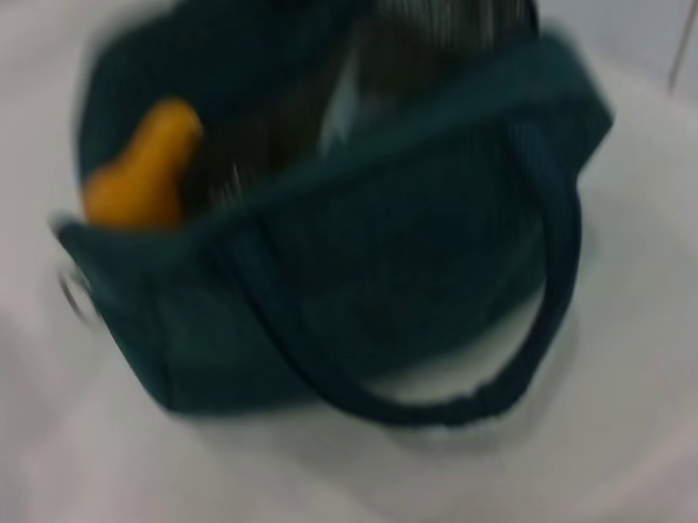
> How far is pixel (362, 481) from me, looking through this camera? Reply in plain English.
Its depth is about 36.3 cm.
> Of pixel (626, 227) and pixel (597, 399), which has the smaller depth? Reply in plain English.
That would be pixel (597, 399).
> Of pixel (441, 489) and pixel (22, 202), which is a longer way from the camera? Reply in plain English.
Pixel (22, 202) is the farther one.
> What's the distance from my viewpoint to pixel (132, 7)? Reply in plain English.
It's 66.0 cm away.
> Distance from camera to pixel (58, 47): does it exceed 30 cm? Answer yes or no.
yes
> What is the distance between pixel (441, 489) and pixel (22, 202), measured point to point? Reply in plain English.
About 35.2 cm, straight-line.
